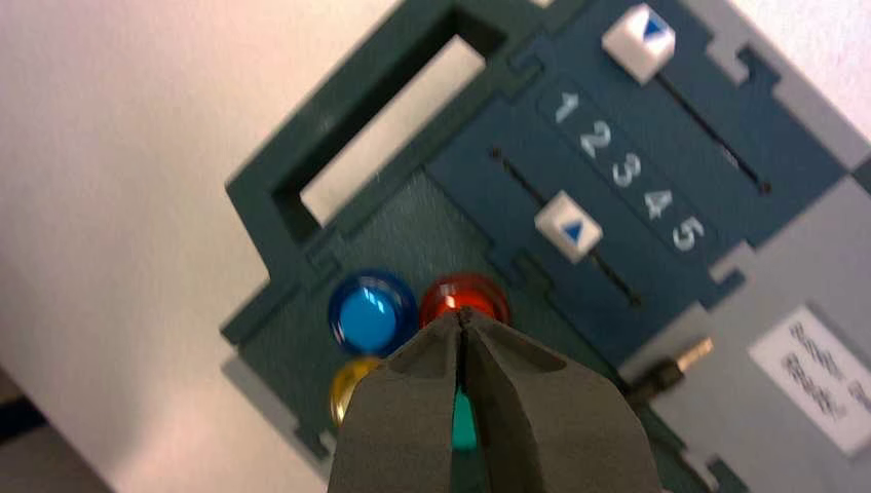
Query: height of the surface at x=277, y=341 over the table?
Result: It's 8.7 cm up.
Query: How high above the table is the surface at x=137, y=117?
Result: It's 0.0 cm up.
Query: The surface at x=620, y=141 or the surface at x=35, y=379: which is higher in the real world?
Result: It's the surface at x=620, y=141.
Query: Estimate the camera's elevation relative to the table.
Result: The camera is at 24.0 cm.
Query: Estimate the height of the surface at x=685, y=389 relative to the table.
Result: It's 8.5 cm up.
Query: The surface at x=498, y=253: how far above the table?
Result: It's 8.7 cm up.
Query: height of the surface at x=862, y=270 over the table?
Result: It's 8.4 cm up.
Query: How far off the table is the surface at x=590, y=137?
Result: Its height is 8.7 cm.
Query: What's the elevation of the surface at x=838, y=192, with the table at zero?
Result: It's 8.5 cm up.
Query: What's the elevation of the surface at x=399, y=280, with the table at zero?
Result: Its height is 8.8 cm.
